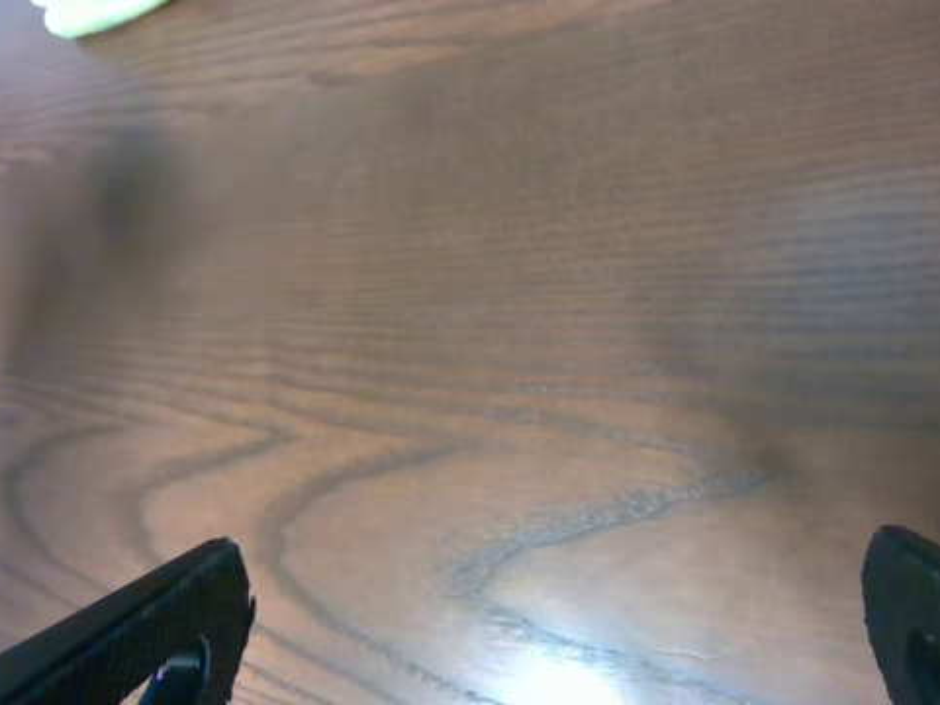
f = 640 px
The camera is 0.195 m above the table.
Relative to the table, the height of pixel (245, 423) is 0.000 m.
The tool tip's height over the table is 0.104 m.
